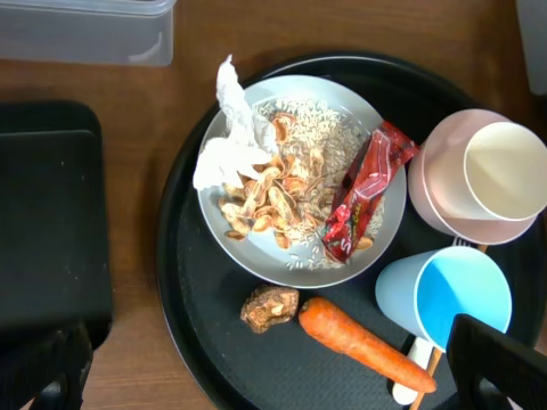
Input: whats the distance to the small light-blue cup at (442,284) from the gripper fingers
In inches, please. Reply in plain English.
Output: Straight-line range from the fingertips to the small light-blue cup at (442,284): 10.3 in.
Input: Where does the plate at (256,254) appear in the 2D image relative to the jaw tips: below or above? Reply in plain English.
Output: The plate at (256,254) appears above the jaw tips in the 2D image.
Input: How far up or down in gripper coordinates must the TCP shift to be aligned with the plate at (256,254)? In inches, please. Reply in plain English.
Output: The up/down offset of the plate at (256,254) from the tool axis, in the end effector's frame, is 4.1 in down.
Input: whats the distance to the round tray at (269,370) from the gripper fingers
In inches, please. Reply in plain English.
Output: Straight-line range from the fingertips to the round tray at (269,370): 9.4 in.
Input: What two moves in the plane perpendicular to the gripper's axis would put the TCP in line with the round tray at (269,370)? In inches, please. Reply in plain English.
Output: The sideways and vertical offset from the gripper's axis to the round tray at (269,370) is 0.1 in to the left and 7.5 in down.
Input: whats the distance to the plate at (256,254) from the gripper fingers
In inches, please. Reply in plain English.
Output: Straight-line range from the fingertips to the plate at (256,254): 8.8 in.
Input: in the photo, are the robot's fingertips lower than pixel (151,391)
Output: No.
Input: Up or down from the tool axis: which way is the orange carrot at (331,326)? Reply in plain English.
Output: In the gripper frame, the vertical direction toward the orange carrot at (331,326) is down.
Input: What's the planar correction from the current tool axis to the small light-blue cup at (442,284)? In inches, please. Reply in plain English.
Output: In the gripper's own frame, pointing the fingers straight at the small light-blue cup at (442,284) calls for a shift of 5.7 in to the right and 4.9 in down.
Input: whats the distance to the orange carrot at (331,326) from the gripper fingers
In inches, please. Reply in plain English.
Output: Straight-line range from the fingertips to the orange carrot at (331,326): 8.4 in.
